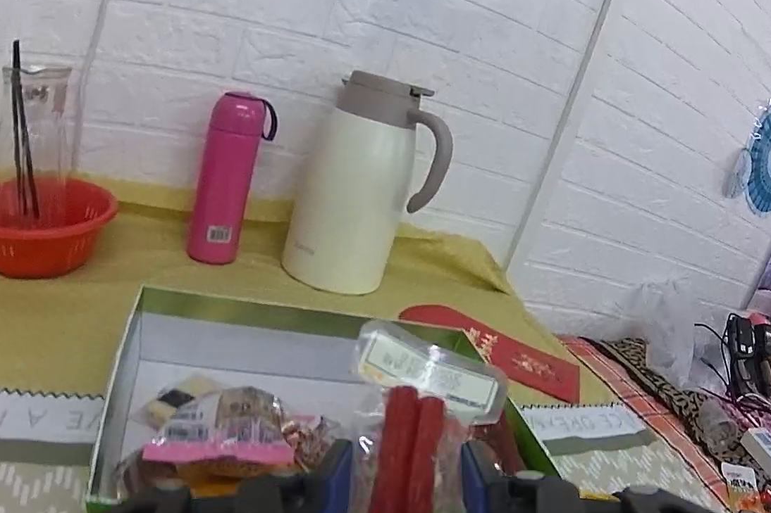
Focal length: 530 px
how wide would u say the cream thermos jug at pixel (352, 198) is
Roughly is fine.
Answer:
Approximately 141 mm
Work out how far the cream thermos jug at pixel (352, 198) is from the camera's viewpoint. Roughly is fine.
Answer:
Approximately 575 mm
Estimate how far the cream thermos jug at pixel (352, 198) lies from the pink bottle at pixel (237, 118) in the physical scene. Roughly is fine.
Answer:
Approximately 158 mm
